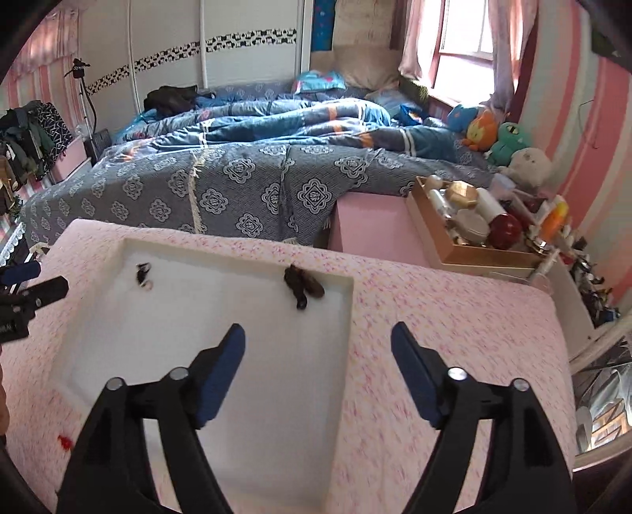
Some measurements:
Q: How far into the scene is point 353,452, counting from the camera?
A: About 0.166 meters.
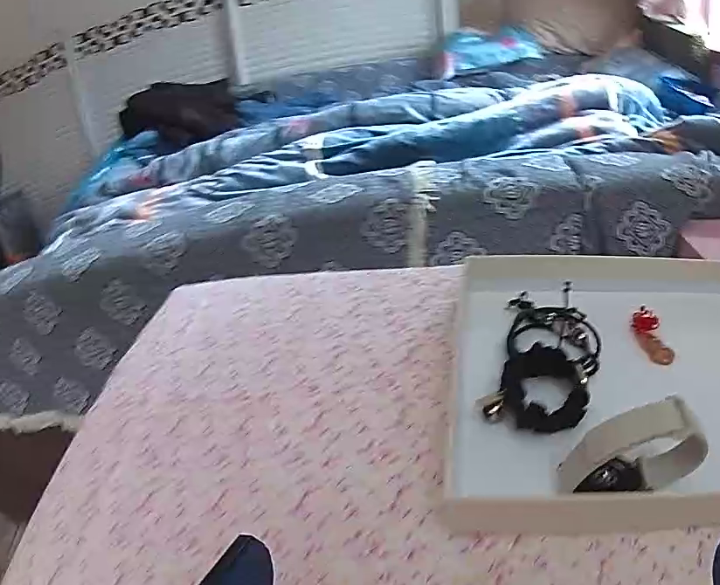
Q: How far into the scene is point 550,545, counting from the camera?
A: About 0.240 meters.
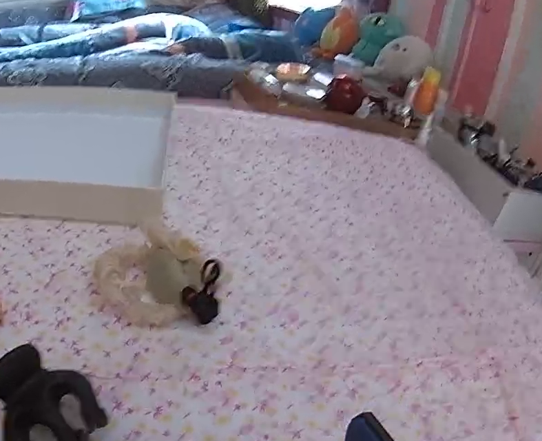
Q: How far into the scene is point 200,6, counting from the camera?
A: About 2.241 meters.
